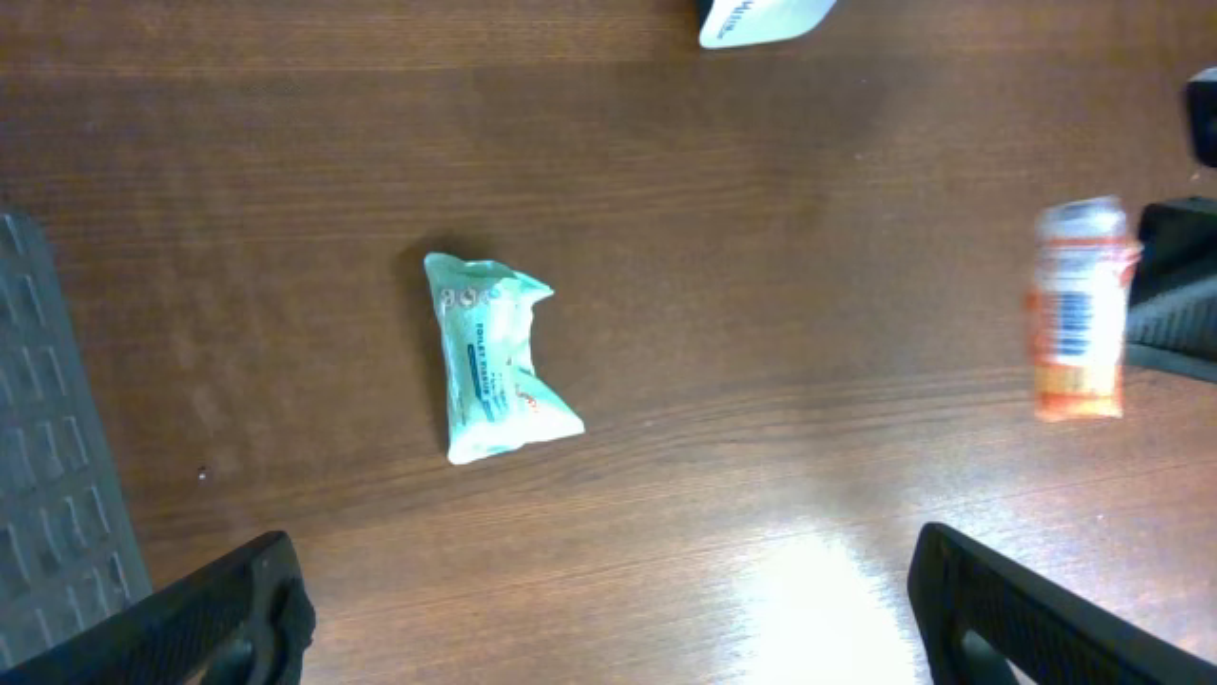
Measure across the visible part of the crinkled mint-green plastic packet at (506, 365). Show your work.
Real size: about 11.2 cm
Endpoints: (493, 261), (517, 448)
Size in the image = sqrt((517 - 493)^2 + (448 - 261)^2) = 189 px
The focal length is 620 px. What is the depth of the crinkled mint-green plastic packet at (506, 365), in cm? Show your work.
Distance = focal length * real size / size in the image = 620 * 11.2 / 189 = 36.7 cm
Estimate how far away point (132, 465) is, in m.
0.353
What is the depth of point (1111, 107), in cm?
49.0
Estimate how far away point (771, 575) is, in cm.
44.0
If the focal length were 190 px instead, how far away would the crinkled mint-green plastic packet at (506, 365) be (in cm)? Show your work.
Distance = focal length * real size / size in the image = 190 * 11.2 / 189 = 11.3 cm
